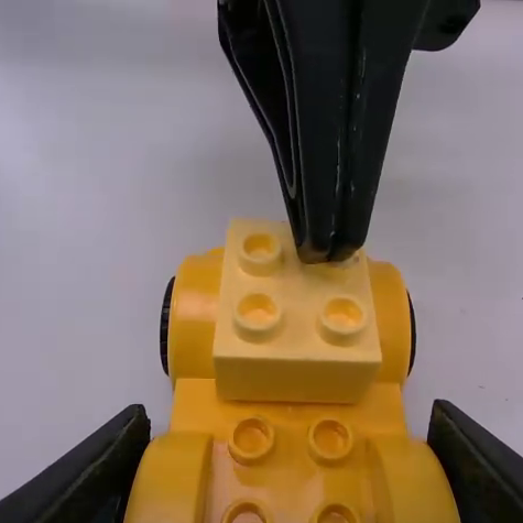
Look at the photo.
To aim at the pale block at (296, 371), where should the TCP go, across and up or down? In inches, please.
0.0 inches to the right, 0.7 inches up
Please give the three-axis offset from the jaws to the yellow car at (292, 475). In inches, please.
0.0 inches to the right, 0.0 inches down, 0.5 inches back
